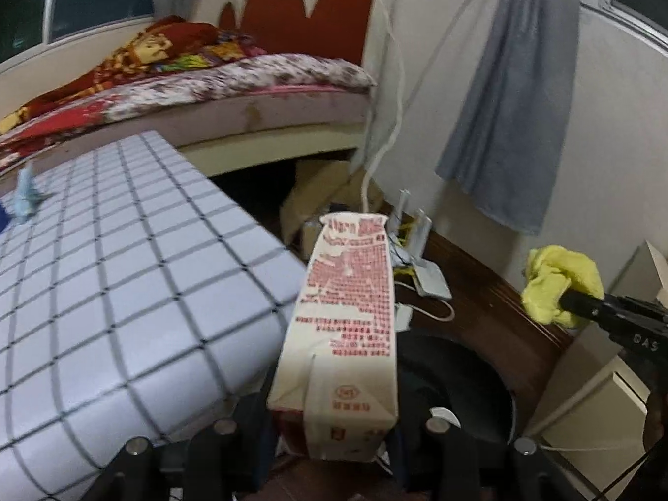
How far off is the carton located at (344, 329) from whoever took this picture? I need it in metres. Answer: Close to 0.102 m.
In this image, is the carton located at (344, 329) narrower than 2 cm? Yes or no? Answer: no
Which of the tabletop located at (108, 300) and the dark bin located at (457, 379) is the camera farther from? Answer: I think the dark bin.
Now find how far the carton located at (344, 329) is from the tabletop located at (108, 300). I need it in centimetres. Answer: Roughly 15.7 cm.
